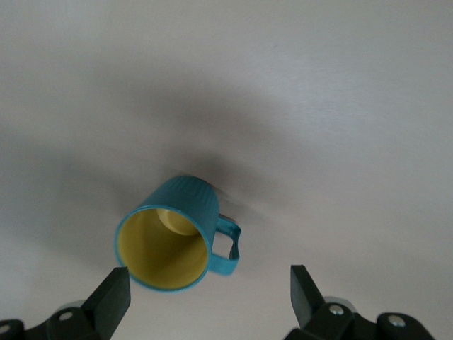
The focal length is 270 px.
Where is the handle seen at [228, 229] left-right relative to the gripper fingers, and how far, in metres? My estimate is 0.013 m right.
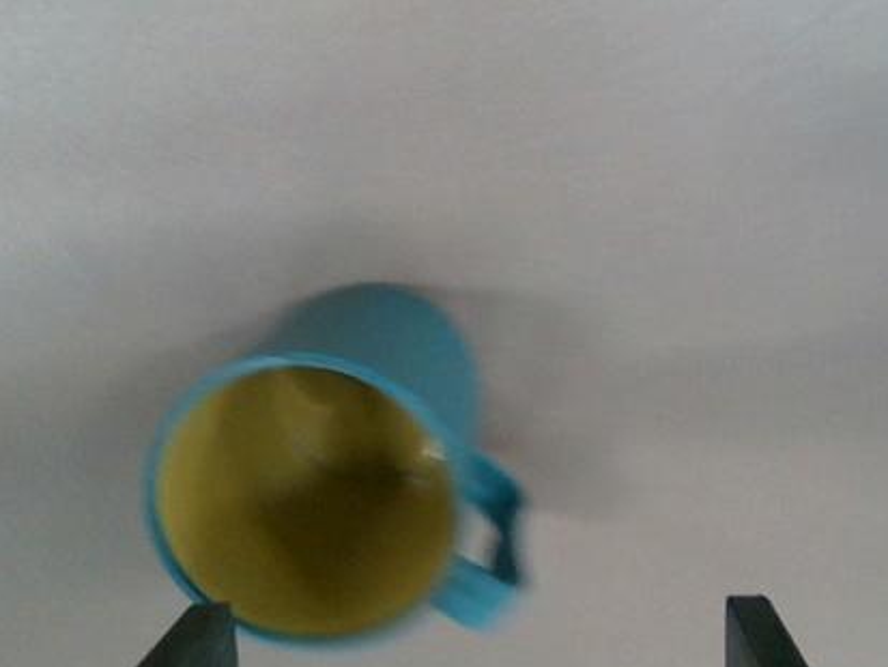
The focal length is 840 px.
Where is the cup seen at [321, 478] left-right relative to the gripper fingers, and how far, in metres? My estimate is 0.063 m left.
